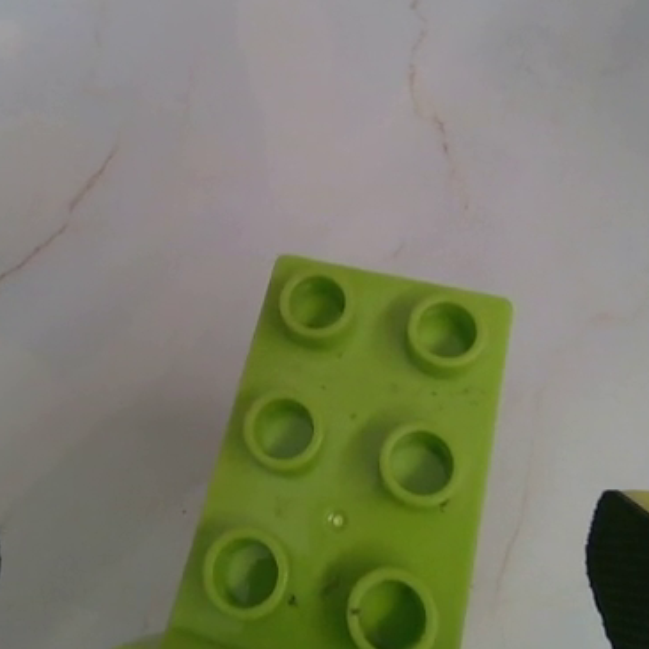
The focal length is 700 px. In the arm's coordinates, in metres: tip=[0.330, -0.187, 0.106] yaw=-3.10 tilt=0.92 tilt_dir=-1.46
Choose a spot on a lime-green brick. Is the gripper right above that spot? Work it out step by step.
Lime-green brick: pixel (327, 571)
Where the gripper would land: (290, 528)
Gap right in the image ≈ 0.005 m
Gap up in the image ≈ -0.006 m
Image right, in the arm's axes = (cos(yaw), sin(yaw)) = (cos(-3.10), sin(-3.10)) = (-0.999, -0.042)
Image up, in the arm's axes = (-sin(yaw), cos(yaw)) = (0.042, -0.999)
Move = gap right × image right + gap up × image up = 0.005 × (-0.999, -0.042) + (-0.006) × (0.042, -0.999) = (-0.005, 0.006) m
Goal = tip + move = (0.330, -0.187) + (-0.005, 0.006) = (0.325, -0.181) m
Length of the move = √((-0.005)² + 0.006²) = 0.008 m
Lined up (within 0.02 m)? 0.008 < 0.02, so yes
